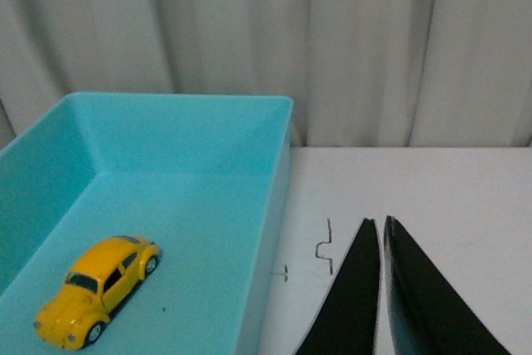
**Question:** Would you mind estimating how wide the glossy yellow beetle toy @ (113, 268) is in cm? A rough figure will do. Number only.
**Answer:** 5

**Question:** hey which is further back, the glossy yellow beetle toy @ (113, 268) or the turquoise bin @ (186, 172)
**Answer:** turquoise bin

